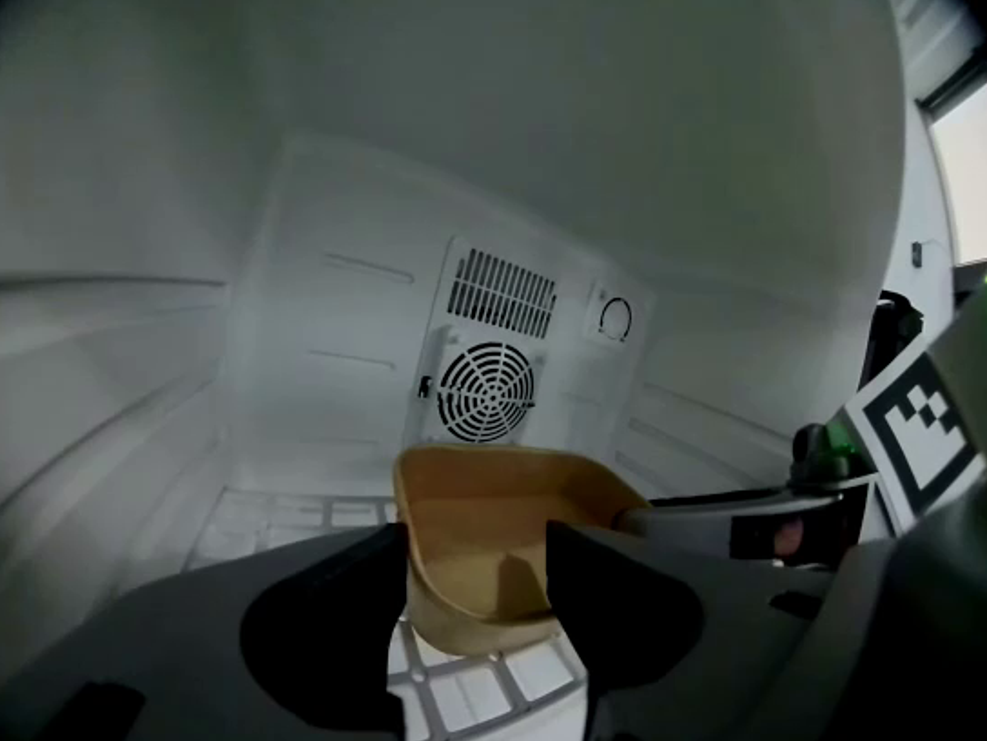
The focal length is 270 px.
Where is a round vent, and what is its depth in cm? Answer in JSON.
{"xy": [488, 385], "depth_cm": 19.6}
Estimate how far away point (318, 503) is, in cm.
18.5
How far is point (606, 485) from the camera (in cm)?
15.7
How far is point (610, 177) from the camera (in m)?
0.112
